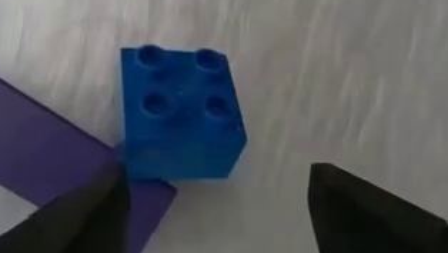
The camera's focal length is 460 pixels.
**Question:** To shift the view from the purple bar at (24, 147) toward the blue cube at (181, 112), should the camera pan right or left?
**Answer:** Right

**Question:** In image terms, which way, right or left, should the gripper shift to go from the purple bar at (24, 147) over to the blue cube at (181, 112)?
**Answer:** Right

